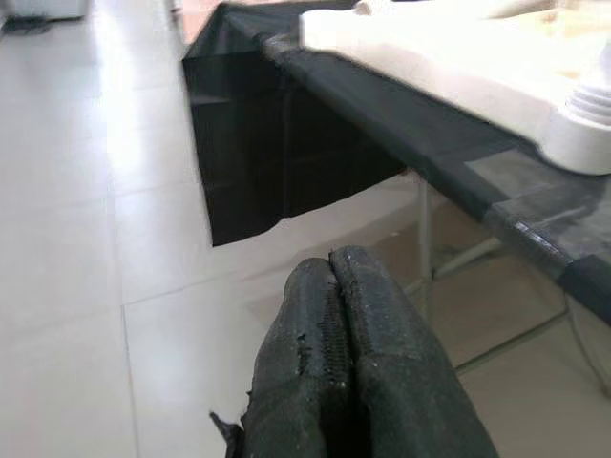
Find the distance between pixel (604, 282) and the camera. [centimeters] Pixel (604, 282) sits about 21.4 cm away.
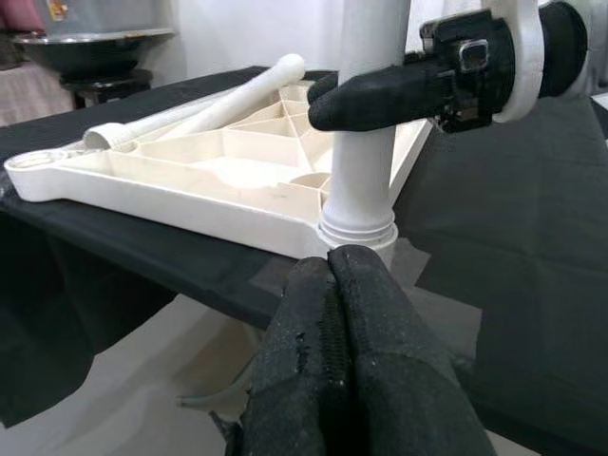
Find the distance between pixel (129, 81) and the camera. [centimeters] Pixel (129, 81) sits about 100.2 cm away.
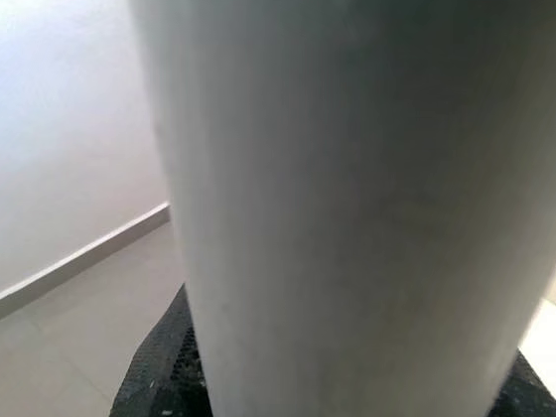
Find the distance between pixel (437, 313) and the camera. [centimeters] Pixel (437, 313) sits about 5.2 cm away.
